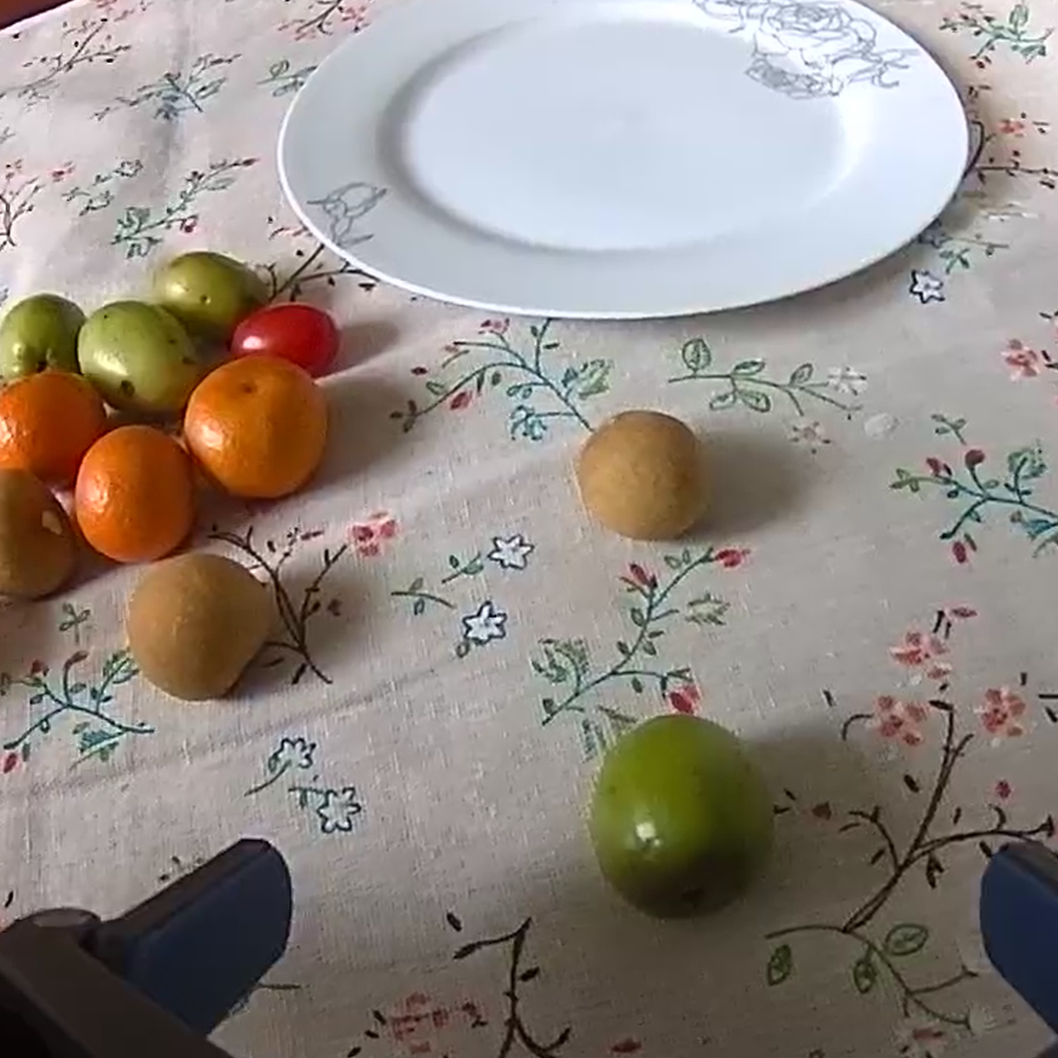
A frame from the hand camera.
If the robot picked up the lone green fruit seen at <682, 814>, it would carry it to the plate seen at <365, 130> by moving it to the left in the frame.
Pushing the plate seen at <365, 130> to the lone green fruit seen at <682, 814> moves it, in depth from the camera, closer
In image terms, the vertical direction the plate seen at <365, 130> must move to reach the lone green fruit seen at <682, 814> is down.
